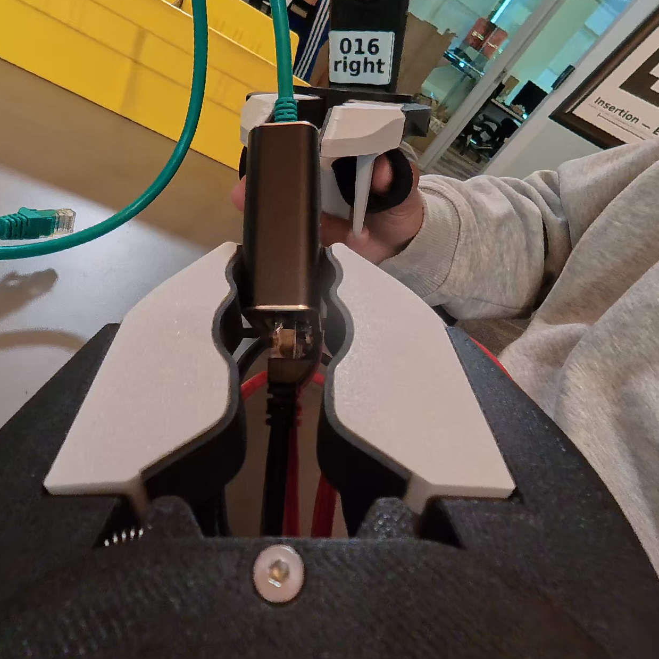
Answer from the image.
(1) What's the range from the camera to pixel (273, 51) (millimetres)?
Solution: 468 mm
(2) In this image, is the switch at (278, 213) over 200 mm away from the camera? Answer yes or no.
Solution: no
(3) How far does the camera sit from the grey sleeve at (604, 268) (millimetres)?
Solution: 330 mm
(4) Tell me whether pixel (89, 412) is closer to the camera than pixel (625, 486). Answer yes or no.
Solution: yes
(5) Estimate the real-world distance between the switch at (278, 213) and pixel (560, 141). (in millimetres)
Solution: 3163 mm
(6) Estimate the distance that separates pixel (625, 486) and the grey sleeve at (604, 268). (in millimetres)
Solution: 152 mm
